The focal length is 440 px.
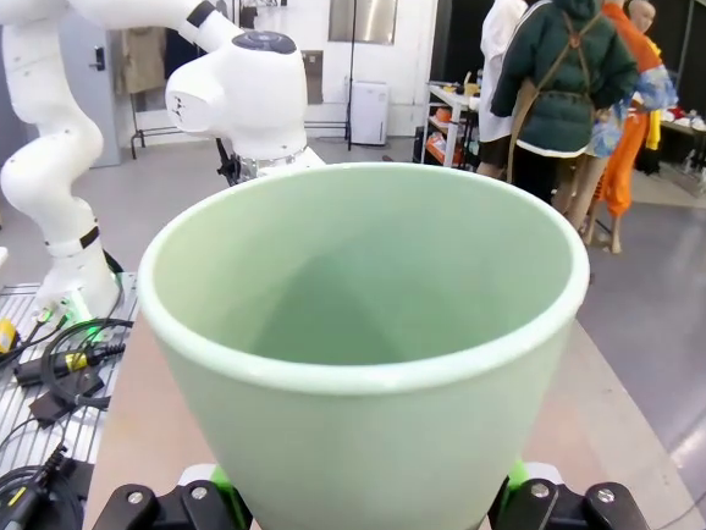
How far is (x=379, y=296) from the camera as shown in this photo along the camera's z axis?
0.420ft

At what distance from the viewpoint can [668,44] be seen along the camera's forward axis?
352.0cm

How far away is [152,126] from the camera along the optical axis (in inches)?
142.22

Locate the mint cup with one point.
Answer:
(363, 360)

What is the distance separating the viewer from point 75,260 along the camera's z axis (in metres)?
0.727

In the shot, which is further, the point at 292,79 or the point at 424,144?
the point at 424,144

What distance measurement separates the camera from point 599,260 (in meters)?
2.463

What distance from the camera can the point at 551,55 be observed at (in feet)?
4.777

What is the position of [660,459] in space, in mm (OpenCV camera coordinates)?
(1184, 734, 1300)

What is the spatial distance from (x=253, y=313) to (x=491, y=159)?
226.3 centimetres

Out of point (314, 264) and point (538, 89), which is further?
point (538, 89)

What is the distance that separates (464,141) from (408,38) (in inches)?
57.19

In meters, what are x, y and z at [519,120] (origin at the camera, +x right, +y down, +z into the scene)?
(0.681, -0.605, 1.682)

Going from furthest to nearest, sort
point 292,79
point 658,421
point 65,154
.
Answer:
1. point 658,421
2. point 65,154
3. point 292,79

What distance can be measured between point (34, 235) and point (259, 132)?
2.977m

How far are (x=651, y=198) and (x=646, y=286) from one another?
176.3 centimetres

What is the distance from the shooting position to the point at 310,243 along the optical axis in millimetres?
119

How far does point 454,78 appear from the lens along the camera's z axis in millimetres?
3699
